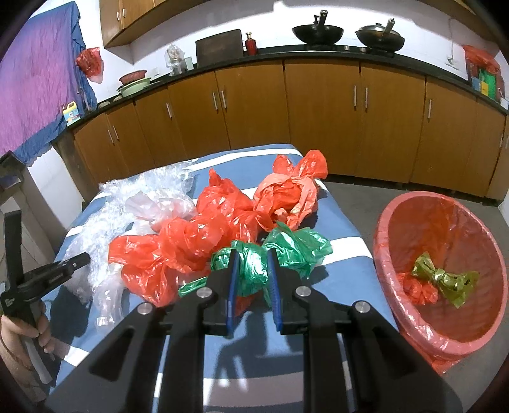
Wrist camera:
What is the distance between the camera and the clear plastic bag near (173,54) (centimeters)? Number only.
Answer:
111.6
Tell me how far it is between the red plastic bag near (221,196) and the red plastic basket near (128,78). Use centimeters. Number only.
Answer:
197.3
